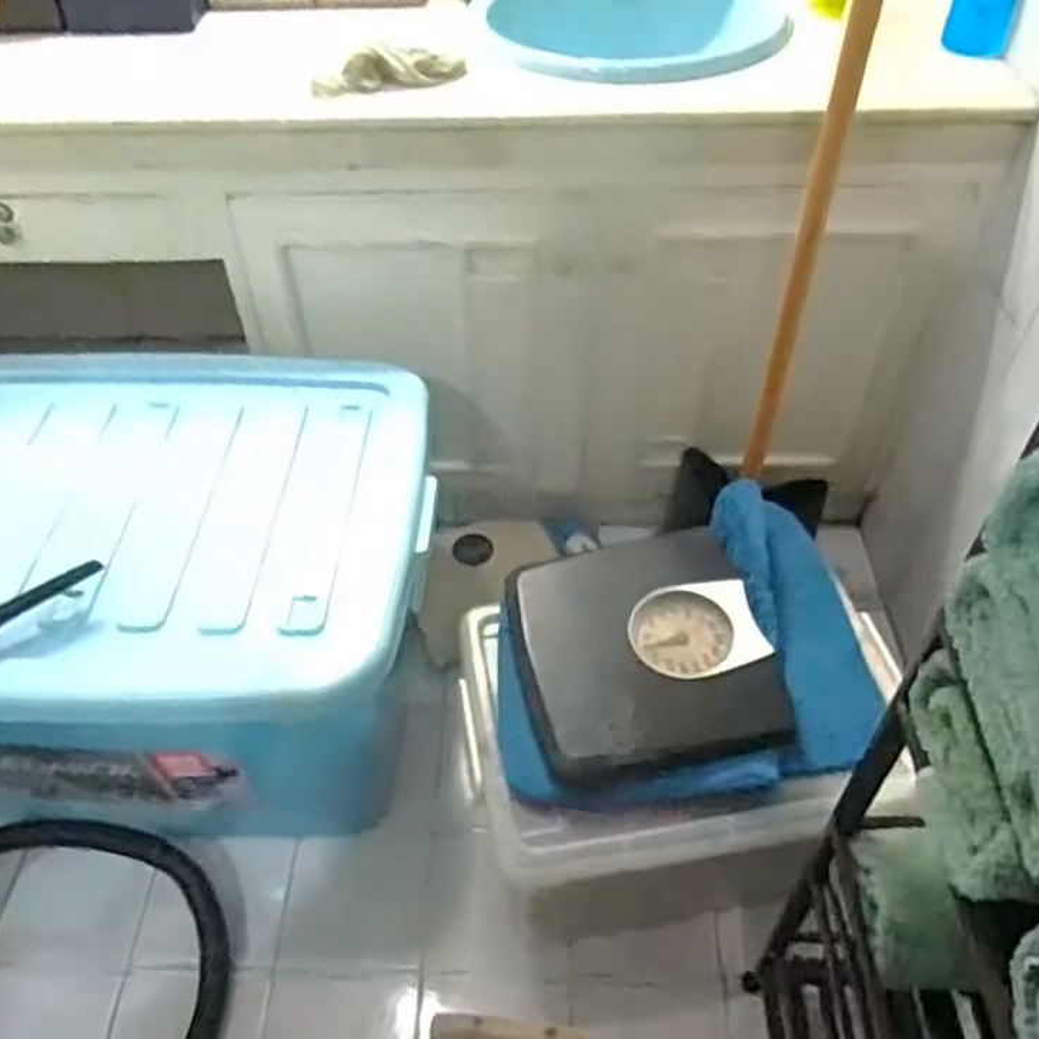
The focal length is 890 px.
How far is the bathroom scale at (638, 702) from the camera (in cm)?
111.0
